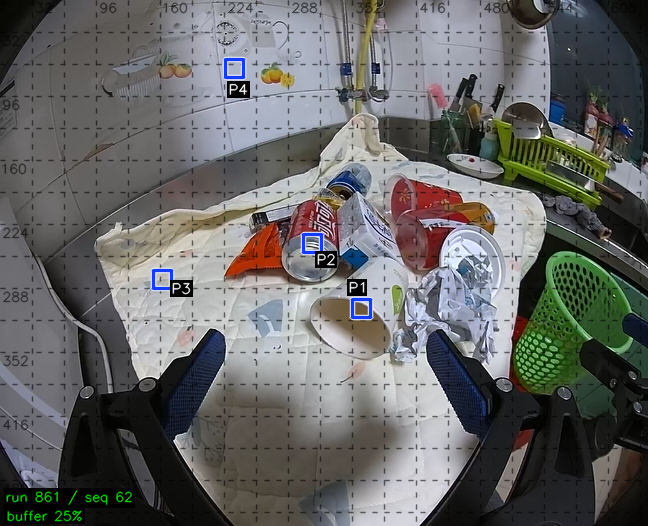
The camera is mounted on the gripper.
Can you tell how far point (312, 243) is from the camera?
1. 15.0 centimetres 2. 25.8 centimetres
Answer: 2. 25.8 centimetres
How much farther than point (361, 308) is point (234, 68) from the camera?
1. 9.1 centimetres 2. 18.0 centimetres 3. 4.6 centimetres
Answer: 2. 18.0 centimetres
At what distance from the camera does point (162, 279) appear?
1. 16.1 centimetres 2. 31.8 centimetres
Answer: 2. 31.8 centimetres
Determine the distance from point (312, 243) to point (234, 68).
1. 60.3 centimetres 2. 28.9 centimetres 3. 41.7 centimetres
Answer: 3. 41.7 centimetres
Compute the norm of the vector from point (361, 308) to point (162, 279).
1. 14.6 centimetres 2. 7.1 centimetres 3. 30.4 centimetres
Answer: 3. 30.4 centimetres
